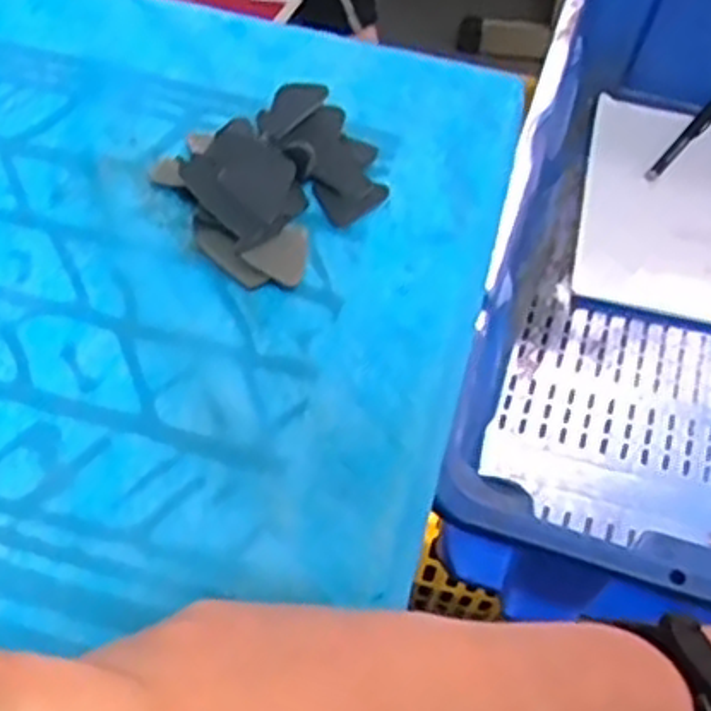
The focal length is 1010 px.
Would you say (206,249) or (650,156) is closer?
(206,249)

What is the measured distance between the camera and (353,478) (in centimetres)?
34.4

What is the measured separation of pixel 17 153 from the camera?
43.5 cm

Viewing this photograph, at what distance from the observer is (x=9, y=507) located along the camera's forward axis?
335 mm

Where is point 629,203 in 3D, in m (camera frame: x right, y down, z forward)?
(0.258, -0.143, 0.961)

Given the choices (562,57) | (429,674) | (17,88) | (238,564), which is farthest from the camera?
(562,57)

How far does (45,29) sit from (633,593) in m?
0.428

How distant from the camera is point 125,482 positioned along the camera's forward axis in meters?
0.342

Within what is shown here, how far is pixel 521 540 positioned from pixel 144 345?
0.907 feet

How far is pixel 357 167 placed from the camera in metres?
0.430

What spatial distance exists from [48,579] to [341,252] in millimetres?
170

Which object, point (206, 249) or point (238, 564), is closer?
point (238, 564)

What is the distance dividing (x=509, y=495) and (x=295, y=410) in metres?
0.261

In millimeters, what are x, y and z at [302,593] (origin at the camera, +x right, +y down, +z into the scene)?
(-17, 75, 315)

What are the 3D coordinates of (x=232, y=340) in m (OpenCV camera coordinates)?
(-0.046, -0.006, 0.379)

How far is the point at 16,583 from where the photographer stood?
31.9 cm

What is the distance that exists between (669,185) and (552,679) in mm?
842

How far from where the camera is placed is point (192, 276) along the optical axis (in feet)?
1.303

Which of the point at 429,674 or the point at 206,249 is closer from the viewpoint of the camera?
the point at 429,674

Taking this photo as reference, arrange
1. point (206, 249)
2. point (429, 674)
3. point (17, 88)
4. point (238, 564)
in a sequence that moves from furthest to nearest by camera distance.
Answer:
point (17, 88) → point (206, 249) → point (238, 564) → point (429, 674)

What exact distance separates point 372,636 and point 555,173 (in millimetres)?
810

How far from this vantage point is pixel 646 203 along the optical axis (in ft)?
3.177

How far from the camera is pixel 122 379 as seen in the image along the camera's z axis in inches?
14.47
